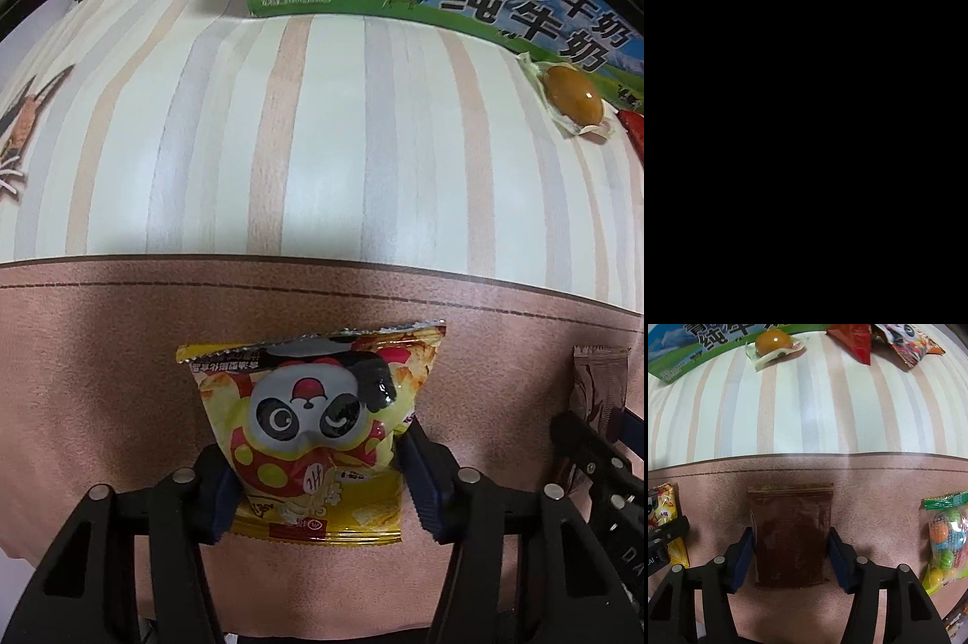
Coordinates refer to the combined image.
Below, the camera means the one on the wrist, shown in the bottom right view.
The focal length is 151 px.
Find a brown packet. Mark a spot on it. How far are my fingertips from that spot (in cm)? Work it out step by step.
Where the fingertips would meet: at (792, 533), depth ≈ 12.9 cm
Brown packet: at (791, 535), depth ≈ 10.4 cm
Forward = object depth − fingertip depth = 10.4 − 12.9 = -2.5 cm
Right of the fingertips ≈ -0.1 cm
Down from the fingertips ≈ -0.5 cm
Distance = √(forward² + right² + down²) = √((-2.5)² + (-0.1)² + (-0.5)²) = 2.6 cm
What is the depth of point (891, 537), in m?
0.106
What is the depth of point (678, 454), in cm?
13.0
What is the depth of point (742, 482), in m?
0.121
